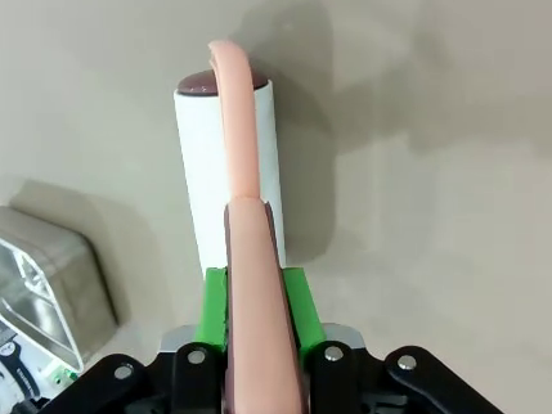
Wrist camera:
hey which is further back, pixel (535, 296) or pixel (73, 80)
Answer: pixel (73, 80)
hey which is further back, pixel (432, 171) or pixel (396, 313)
Answer: pixel (396, 313)
hey which is further back, pixel (62, 332) or pixel (429, 310)
Answer: pixel (62, 332)
What's the camera's distance to pixel (148, 205)?
Answer: 0.303m
Pixel (148, 205) and pixel (535, 296): distance?
Answer: 0.237m
For the log: distance between pixel (429, 310) and pixel (396, 313)?
Answer: 0.018m
